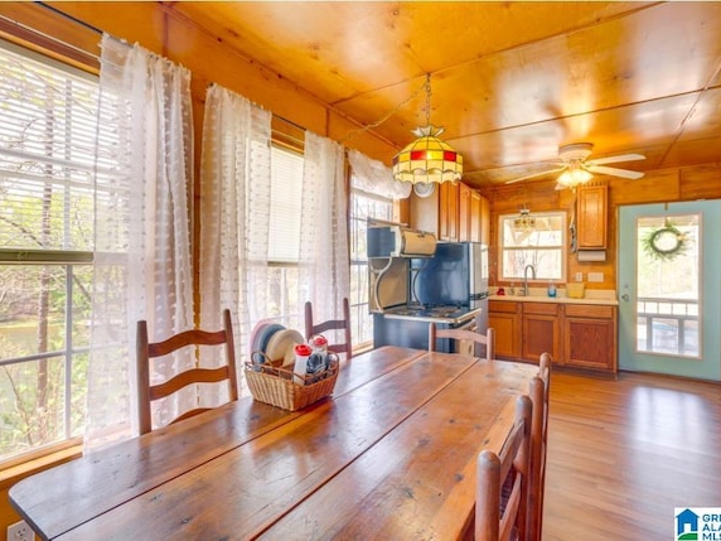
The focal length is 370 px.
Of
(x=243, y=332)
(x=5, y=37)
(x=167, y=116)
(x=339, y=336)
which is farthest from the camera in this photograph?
(x=339, y=336)

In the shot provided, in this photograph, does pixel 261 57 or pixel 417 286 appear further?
pixel 417 286

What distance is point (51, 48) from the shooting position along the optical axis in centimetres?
136

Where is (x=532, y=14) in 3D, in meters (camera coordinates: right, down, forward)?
(0.81, -1.21, 1.74)

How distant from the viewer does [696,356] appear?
4121 mm

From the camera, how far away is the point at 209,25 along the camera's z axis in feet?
6.00

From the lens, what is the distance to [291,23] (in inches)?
70.8

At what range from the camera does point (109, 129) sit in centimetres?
147

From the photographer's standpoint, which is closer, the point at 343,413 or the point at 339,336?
the point at 343,413

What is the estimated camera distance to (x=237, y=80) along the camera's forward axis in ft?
6.74

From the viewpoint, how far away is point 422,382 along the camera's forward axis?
1.65 meters

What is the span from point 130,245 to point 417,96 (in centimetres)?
203

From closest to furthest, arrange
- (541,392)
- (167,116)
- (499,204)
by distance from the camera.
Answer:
(541,392), (167,116), (499,204)

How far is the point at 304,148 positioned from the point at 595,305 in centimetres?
375

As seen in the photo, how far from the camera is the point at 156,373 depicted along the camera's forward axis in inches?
63.1

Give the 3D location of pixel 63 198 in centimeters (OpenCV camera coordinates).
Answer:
(-116, -28, 143)

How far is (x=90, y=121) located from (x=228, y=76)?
793 millimetres

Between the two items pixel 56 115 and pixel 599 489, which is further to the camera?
pixel 599 489

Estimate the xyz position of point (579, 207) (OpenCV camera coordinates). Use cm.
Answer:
(275, -79, 464)

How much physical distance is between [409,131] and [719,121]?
7.96 feet

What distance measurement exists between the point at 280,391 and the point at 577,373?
4282 mm

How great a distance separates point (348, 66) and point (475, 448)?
82.7 inches

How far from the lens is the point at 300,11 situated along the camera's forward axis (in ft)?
5.61
